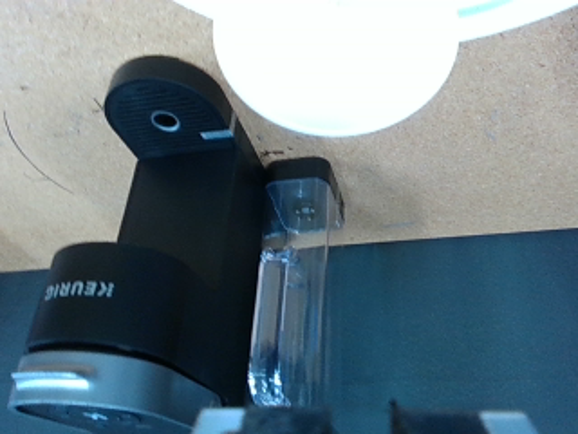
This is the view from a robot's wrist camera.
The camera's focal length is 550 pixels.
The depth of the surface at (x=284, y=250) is 53.5 cm.
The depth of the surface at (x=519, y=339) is 68.4 cm.
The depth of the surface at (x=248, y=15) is 16.1 cm.
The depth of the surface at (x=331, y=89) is 18.0 cm.
